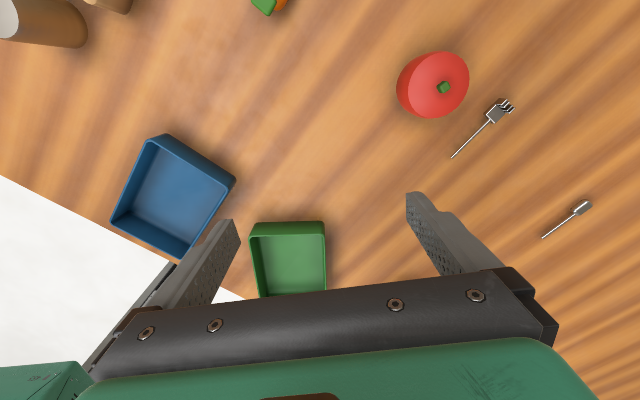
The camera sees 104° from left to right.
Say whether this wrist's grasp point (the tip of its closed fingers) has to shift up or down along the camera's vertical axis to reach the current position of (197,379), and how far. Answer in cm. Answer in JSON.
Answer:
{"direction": "down", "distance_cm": 2.8}

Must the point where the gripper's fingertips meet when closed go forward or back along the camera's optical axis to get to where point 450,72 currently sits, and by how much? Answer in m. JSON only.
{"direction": "forward", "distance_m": 0.155}

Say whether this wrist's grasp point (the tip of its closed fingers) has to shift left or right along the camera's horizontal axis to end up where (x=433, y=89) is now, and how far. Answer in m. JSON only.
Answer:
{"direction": "right", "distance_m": 0.148}

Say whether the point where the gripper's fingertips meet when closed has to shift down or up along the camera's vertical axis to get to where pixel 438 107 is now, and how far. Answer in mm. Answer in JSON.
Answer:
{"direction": "up", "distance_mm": 137}

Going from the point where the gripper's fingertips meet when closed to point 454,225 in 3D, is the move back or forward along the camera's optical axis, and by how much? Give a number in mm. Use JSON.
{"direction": "back", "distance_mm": 49}

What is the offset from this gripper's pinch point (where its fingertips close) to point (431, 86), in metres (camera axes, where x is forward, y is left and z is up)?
(0.162, -0.145, 0.160)

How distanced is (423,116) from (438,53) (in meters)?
0.076

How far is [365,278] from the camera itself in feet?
1.827

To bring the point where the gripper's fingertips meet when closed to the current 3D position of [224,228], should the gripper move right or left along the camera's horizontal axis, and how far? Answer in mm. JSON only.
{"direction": "left", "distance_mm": 58}

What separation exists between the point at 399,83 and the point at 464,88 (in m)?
0.085

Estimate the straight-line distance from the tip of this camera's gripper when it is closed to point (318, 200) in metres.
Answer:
0.310

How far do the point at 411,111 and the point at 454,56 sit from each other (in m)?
0.079

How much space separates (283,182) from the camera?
458 mm

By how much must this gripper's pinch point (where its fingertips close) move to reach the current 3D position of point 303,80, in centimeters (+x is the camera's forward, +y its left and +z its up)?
(22.1, 2.5, 19.5)

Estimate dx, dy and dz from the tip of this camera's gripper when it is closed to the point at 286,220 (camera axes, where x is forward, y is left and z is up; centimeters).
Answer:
(32.9, 6.5, -2.8)

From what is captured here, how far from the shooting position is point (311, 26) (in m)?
0.355

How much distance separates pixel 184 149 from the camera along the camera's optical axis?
41.1 centimetres

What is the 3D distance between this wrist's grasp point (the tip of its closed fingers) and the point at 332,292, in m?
0.091

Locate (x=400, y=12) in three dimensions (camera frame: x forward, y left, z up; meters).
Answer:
(0.348, -0.111, 0.259)

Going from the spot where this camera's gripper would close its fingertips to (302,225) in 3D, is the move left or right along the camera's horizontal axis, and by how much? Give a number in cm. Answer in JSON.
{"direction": "left", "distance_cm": 3.3}
